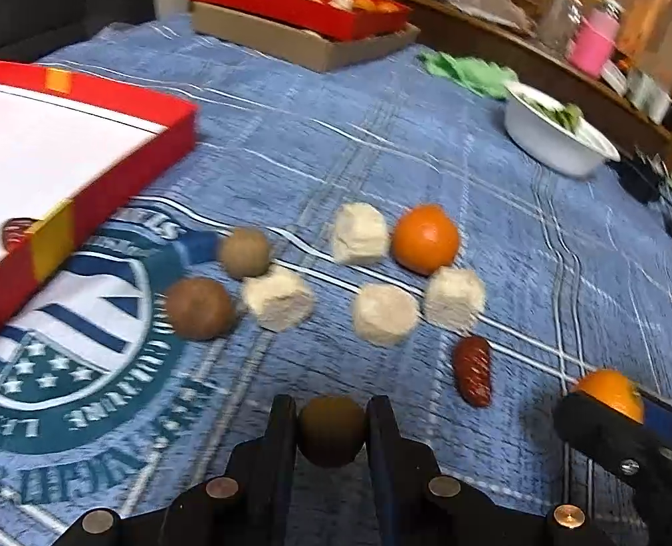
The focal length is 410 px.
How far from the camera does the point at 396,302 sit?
168 millimetres

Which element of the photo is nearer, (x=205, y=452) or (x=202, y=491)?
(x=202, y=491)

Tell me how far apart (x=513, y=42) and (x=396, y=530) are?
894mm

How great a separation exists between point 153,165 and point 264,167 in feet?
0.225

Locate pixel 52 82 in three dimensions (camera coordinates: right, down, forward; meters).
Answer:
(-0.215, -0.153, 0.234)

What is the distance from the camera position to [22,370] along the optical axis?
116 mm

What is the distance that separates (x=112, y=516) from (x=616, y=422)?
0.140 metres

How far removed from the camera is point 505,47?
0.707m

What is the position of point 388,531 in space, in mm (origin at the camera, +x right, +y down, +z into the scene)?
(11, 52, 71)

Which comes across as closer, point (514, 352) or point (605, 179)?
point (514, 352)

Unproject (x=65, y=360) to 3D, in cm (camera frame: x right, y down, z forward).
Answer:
(-10.0, 3.0, 12.5)

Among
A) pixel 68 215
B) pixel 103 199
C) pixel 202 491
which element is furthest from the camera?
pixel 103 199

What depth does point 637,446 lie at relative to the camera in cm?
8.9

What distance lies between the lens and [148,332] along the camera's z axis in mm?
144

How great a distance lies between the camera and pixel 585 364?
7.51 inches

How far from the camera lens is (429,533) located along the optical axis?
67 mm

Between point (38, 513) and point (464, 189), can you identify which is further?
point (464, 189)

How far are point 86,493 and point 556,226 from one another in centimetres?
33.5

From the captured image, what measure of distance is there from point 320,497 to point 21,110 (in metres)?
0.325

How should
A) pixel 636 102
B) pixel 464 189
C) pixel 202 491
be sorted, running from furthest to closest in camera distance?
pixel 636 102, pixel 464 189, pixel 202 491

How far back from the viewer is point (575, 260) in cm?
26.2

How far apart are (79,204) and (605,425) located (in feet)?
0.715

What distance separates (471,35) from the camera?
72.7 centimetres
